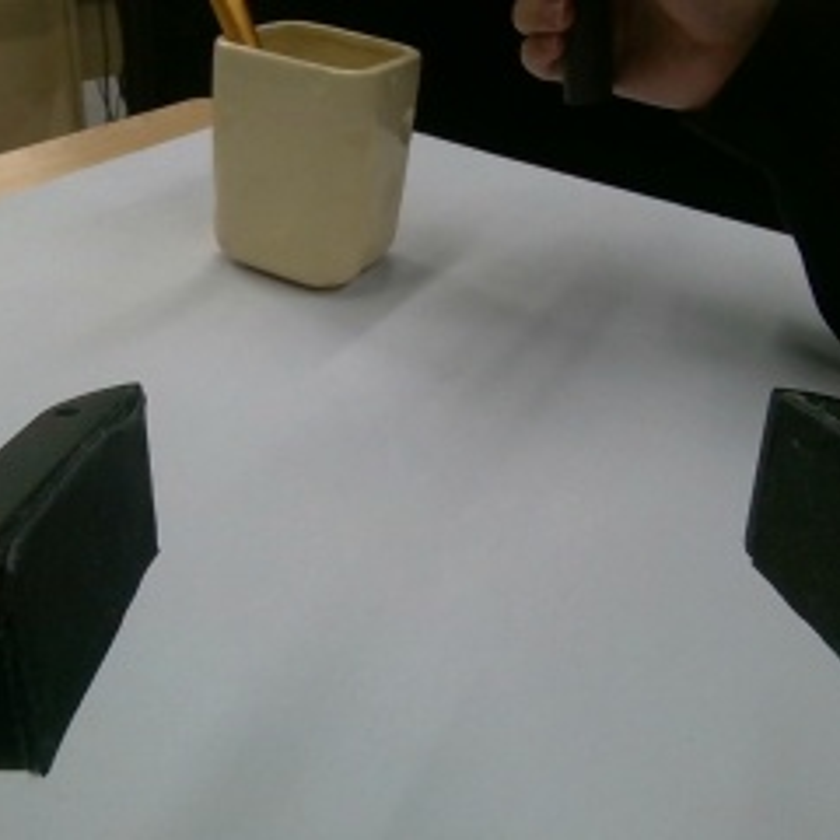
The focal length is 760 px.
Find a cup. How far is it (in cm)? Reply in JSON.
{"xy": [316, 96], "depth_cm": 33.4}
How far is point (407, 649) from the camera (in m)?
0.232
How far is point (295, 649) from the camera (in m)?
0.227
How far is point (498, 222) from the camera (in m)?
0.495
